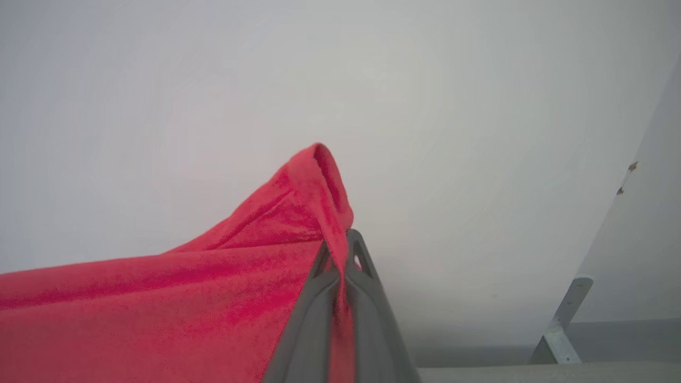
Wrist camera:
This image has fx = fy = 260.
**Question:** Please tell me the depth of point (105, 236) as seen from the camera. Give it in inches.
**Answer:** Around 12.1 inches

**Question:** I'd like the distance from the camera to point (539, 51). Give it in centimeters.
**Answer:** Around 20.9 centimeters

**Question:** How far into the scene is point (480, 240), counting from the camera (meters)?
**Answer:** Around 0.300 meters

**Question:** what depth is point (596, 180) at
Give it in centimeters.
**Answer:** Around 27.1 centimeters

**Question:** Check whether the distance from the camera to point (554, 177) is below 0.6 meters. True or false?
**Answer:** True

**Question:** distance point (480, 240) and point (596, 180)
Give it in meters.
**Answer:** Around 0.134 meters

